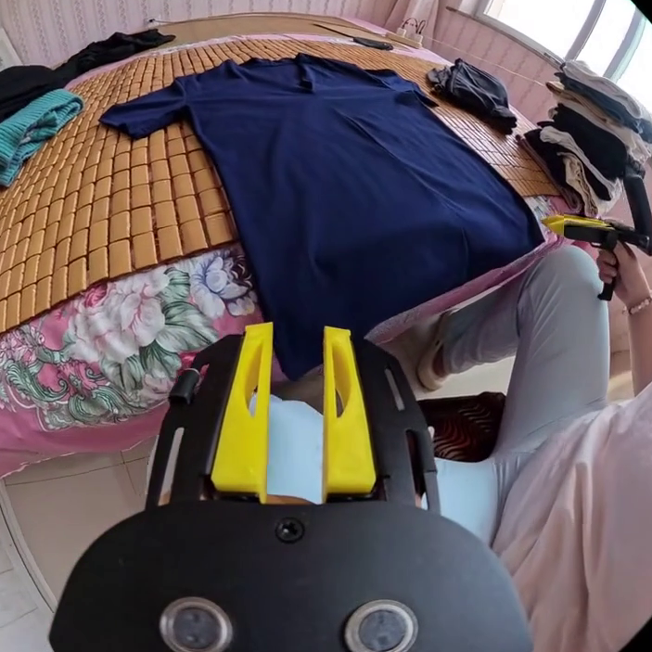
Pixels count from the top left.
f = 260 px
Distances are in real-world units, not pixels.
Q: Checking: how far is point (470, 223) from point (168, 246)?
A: The distance is about 34.6 centimeters.
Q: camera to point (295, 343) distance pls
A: 22.2 centimeters or so.
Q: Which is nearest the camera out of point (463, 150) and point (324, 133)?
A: Should be point (324, 133).
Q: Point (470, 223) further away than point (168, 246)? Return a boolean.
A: true
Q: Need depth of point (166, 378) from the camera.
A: I'd say 18.5 centimeters.
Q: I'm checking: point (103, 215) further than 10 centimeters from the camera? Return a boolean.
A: true
